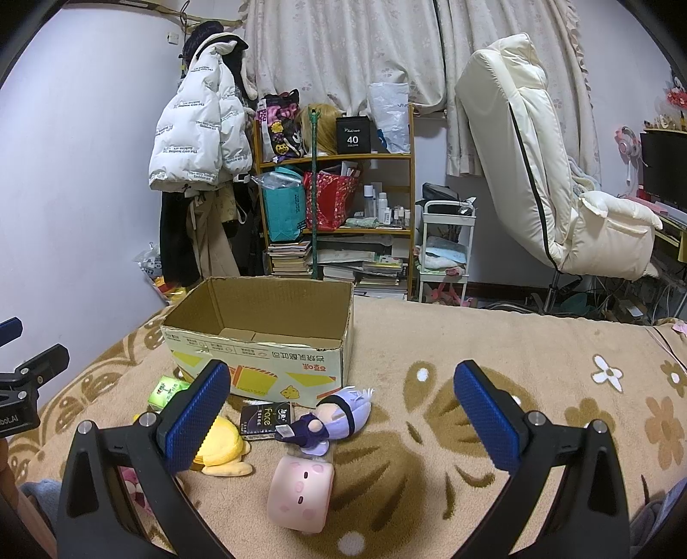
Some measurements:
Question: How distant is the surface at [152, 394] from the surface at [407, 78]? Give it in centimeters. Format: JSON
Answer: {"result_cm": 134.8}

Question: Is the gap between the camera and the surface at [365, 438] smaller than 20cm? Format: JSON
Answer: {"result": false}

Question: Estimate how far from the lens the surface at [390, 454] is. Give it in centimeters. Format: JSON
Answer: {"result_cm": 25.1}

